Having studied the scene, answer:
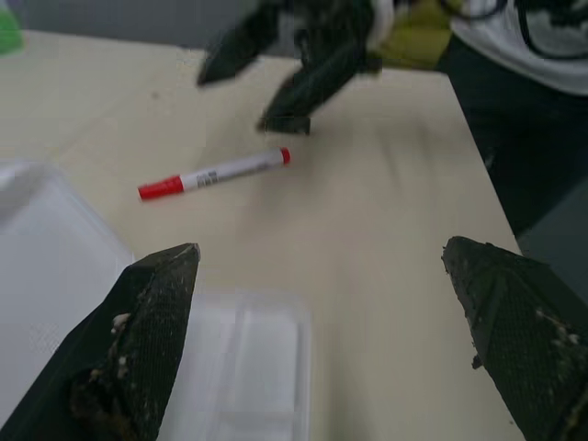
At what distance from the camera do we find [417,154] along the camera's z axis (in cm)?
33.4

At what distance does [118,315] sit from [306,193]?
22.6cm

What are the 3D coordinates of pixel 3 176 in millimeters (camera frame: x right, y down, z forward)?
(-107, -17, 131)

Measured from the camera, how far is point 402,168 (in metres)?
0.316

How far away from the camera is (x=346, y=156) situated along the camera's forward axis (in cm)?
32.5

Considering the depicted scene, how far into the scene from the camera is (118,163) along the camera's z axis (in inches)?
11.95

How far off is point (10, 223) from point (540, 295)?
0.546 ft

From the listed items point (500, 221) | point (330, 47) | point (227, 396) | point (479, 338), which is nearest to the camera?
point (479, 338)

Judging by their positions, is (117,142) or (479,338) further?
(117,142)

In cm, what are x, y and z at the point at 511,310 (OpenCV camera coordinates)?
(4.3, 1.8, 7.2)

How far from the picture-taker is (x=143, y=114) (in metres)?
0.375

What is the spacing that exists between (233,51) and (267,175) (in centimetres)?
10.2

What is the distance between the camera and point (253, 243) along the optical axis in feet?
0.790

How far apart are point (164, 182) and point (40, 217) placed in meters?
0.131

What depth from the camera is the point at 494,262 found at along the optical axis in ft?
0.258

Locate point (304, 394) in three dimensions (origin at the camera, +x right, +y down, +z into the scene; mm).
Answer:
(5, 81, 168)

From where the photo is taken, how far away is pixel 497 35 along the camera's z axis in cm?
60.7

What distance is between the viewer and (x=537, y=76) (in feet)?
2.142

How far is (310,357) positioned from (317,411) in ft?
0.084

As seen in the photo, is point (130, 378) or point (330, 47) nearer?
point (130, 378)

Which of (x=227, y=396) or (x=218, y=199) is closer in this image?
(x=227, y=396)

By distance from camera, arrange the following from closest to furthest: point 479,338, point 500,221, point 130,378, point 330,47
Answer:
point 130,378, point 479,338, point 330,47, point 500,221

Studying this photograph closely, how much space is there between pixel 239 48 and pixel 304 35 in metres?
0.041
